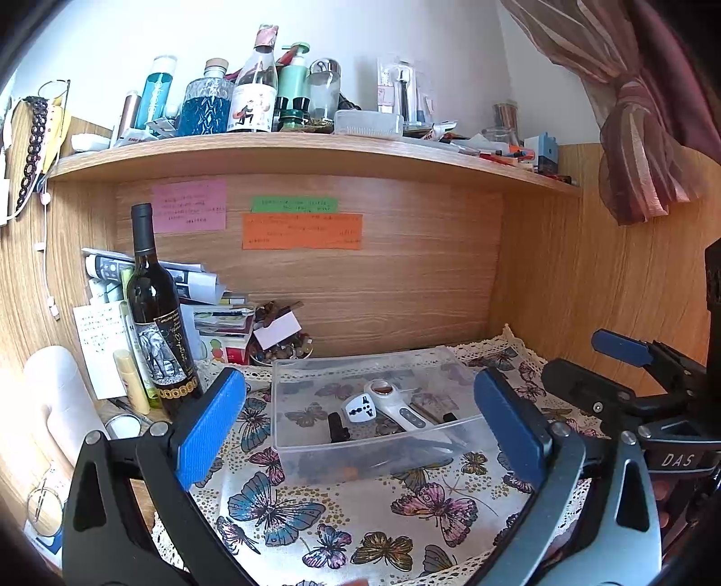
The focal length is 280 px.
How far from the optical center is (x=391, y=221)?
0.49m

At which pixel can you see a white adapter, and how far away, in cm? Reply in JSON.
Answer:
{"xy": [359, 408], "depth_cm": 32.6}

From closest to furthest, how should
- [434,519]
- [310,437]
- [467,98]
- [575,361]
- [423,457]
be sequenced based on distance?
[434,519] < [423,457] < [310,437] < [575,361] < [467,98]

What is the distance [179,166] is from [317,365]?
339 mm

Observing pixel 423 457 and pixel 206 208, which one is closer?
pixel 423 457

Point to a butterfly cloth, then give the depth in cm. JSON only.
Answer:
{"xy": [361, 519], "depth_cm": 20.1}

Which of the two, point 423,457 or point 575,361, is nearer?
point 423,457

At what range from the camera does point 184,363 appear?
0.29 metres

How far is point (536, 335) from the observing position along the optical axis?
0.45 m

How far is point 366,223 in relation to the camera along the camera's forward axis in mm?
477

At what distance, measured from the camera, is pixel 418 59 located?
0.41 m

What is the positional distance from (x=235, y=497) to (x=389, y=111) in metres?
0.57

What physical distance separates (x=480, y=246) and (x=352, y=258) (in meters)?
0.28

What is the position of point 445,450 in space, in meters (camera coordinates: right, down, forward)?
(0.097, 0.183, 0.269)

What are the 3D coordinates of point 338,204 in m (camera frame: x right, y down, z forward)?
(-0.038, -0.147, 0.454)

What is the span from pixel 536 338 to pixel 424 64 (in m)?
0.60

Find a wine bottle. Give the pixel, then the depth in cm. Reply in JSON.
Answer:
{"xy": [156, 316], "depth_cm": 25.0}

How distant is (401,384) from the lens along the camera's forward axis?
16.96 inches

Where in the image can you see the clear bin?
[316, 444]

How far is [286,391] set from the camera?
1.284 feet

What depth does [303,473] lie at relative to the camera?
0.743 feet
